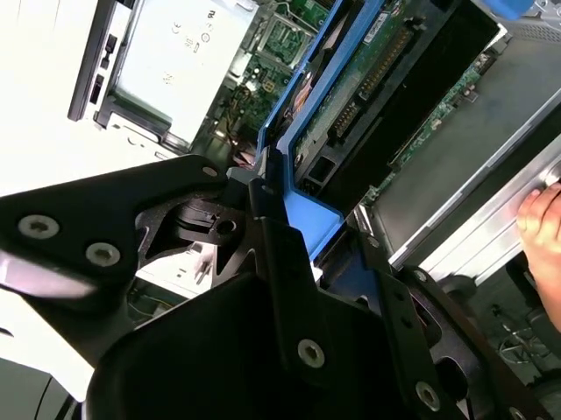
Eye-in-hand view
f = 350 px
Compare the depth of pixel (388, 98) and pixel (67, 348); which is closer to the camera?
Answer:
Pixel (67, 348).
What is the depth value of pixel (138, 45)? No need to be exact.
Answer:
About 27 cm.
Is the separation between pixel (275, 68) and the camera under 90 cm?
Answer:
Yep.
